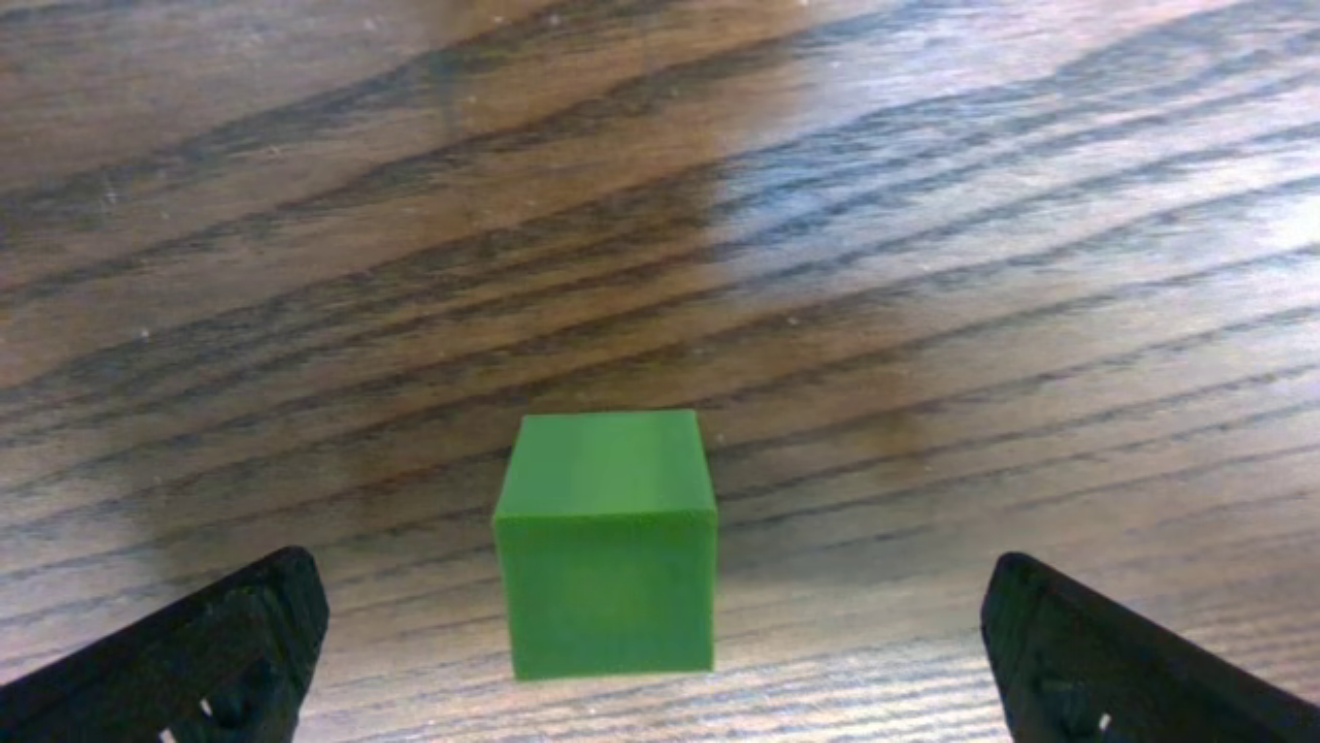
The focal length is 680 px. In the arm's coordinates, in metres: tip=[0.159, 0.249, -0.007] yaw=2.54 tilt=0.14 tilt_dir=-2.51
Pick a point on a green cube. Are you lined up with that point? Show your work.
Green cube: at (607, 541)
Spot straight below the gripper: (659, 586)
Offset right in the picture ~ -0.008 m
Offset up in the picture ~ 0.017 m
Picture right, in the arm's axes = (cos(yaw), sin(yaw)) = (cos(2.54), sin(2.54)) = (-0.824, 0.566)
Picture up, in the arm's axes = (-sin(yaw), cos(yaw)) = (-0.566, -0.824)
Move = offset right * picture right + offset up * picture up = -0.008 * (-0.824, 0.566) + 0.017 * (-0.566, -0.824) = (-0.003, -0.019) m
Goal = tip + move = (0.159, 0.249) + (-0.003, -0.019) = (0.156, 0.230) m
Distance to move = sqrt((-0.003)**2 + (-0.019)**2) = 0.019 m
Lined up (within 0.02 m)? 0.019 < 0.02, so yes
